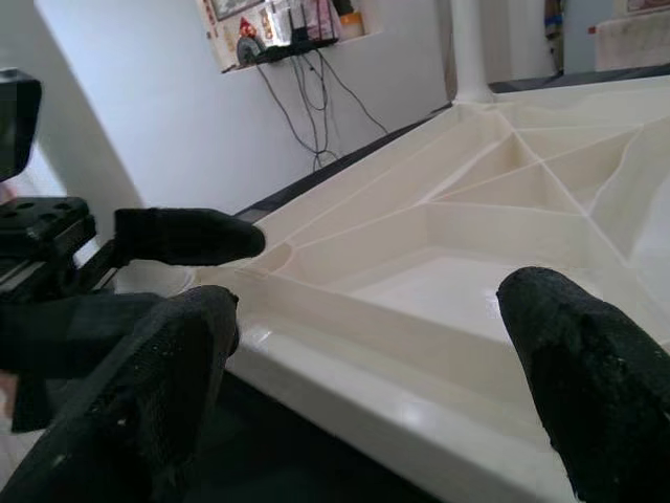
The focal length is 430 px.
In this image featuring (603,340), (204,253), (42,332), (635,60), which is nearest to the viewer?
(603,340)

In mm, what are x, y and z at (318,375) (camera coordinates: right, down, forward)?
(-7, 54, 182)

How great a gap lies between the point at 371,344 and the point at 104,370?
0.446 ft

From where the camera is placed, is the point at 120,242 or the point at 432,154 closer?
the point at 120,242

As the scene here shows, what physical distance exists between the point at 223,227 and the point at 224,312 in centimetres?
13.1

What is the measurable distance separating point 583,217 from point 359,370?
136 mm

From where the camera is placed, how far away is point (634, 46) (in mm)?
994

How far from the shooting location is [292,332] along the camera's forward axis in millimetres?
214

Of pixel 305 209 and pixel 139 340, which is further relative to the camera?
pixel 305 209

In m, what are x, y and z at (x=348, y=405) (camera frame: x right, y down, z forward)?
(0.005, 0.061, 0.167)

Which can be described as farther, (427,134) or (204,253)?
(427,134)

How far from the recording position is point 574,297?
8.0 centimetres

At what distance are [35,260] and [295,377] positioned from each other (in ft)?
0.38

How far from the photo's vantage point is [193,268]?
251 millimetres

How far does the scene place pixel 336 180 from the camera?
1.123ft

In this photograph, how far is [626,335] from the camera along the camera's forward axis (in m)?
0.07

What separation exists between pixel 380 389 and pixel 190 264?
0.12 meters

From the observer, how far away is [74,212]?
0.19 metres

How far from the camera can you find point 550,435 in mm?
79

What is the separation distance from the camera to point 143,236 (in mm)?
224

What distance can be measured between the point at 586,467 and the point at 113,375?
0.251 ft

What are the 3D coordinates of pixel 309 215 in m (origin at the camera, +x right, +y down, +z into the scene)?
(-0.019, -0.026, 0.314)

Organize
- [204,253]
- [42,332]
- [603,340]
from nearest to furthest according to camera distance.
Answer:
[603,340] → [42,332] → [204,253]
